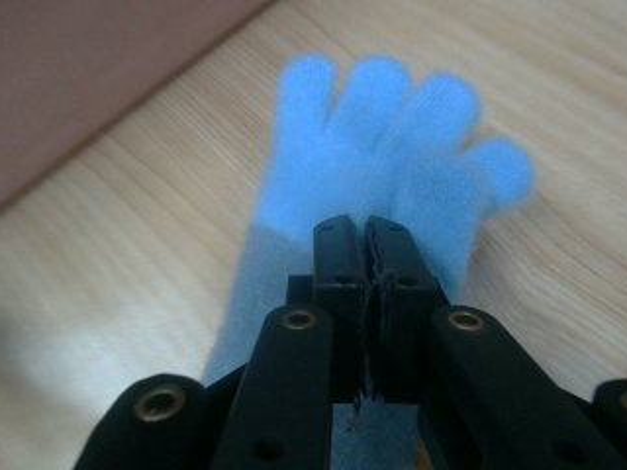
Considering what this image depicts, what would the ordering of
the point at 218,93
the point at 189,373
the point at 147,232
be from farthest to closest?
1. the point at 218,93
2. the point at 147,232
3. the point at 189,373

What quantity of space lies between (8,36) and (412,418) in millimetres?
147

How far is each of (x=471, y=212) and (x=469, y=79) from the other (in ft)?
0.329

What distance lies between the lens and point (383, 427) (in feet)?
0.266

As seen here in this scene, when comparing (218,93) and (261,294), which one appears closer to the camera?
(261,294)

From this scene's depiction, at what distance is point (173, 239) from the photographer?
0.154 metres

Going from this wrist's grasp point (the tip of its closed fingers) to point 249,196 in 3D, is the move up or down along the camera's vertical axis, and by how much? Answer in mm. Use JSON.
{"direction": "up", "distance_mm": 21}

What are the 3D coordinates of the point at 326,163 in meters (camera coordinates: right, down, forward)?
(0.003, -0.017, 0.104)

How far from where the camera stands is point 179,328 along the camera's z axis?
5.59 inches

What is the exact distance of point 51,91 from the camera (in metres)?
0.144

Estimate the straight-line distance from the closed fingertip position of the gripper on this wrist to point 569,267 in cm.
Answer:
8.0

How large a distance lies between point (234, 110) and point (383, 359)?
0.435 ft

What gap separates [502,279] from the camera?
5.49 inches

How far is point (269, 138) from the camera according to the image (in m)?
0.168

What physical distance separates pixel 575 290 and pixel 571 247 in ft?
0.049

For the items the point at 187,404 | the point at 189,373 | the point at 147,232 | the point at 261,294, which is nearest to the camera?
the point at 187,404

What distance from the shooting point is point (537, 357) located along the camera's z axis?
0.424 ft

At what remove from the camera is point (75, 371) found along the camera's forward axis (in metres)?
0.139

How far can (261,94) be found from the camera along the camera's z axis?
0.177 meters

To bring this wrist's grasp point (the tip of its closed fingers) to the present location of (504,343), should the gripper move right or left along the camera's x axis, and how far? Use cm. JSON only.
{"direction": "right", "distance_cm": 1.9}

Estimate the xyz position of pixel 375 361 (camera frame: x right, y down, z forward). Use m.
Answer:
(0.011, 0.023, 0.077)

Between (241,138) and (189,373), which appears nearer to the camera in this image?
(189,373)

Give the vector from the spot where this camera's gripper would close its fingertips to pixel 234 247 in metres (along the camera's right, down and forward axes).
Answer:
(-0.037, -0.002, 0.039)

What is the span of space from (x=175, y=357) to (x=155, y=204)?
5.8 centimetres

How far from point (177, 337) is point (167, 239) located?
36 millimetres

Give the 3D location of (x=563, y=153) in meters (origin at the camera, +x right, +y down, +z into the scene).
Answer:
(0.092, -0.030, 0.156)

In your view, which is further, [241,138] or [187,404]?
[241,138]
